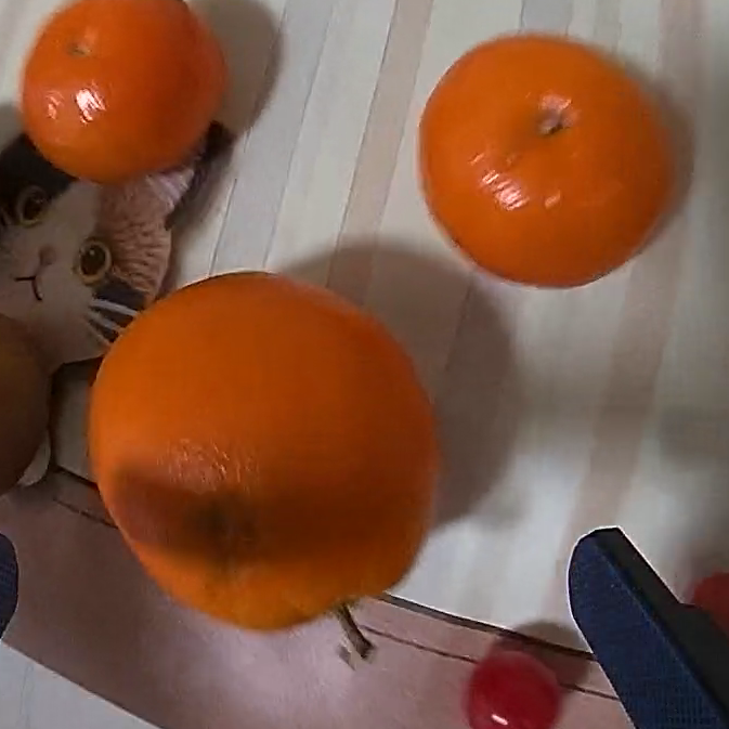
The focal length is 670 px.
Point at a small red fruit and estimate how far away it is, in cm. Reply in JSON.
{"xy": [509, 694], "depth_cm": 14.9}
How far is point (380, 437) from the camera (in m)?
0.132
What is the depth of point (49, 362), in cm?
22.8
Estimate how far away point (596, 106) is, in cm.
13.2
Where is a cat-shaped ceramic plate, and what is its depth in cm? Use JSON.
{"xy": [76, 264], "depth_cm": 22.7}
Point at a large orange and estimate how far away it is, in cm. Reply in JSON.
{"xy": [262, 426], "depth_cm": 12.8}
